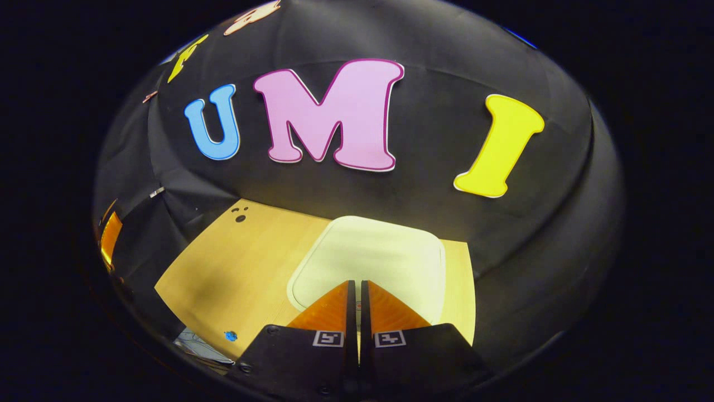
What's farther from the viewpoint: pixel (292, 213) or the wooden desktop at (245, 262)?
pixel (292, 213)
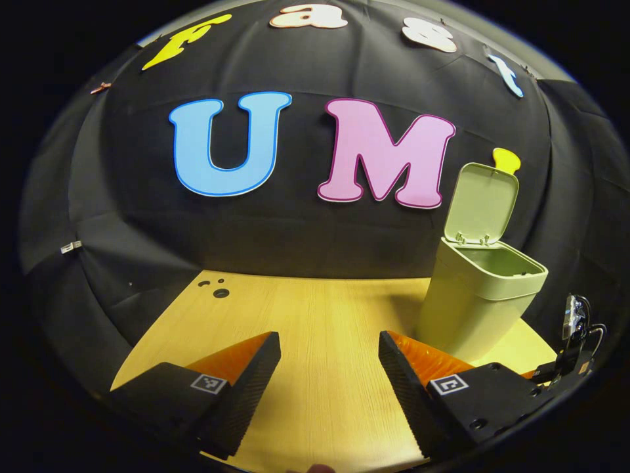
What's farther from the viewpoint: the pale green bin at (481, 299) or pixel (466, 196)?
pixel (466, 196)
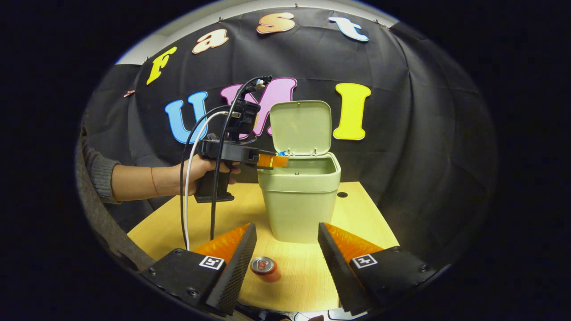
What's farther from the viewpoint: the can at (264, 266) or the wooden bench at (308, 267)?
the wooden bench
